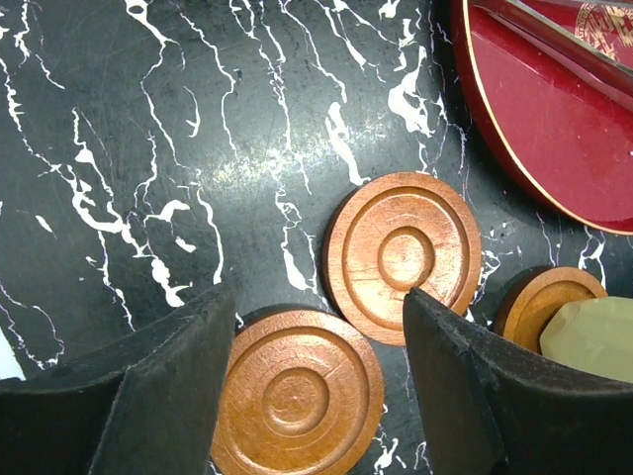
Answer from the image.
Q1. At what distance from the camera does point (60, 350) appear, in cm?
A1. 22.0

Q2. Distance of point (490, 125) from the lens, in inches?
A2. 10.6

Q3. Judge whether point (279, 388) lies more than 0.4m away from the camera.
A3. no

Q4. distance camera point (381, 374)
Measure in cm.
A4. 26.2

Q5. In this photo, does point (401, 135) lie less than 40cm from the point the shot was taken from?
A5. yes

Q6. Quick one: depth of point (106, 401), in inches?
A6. 2.5

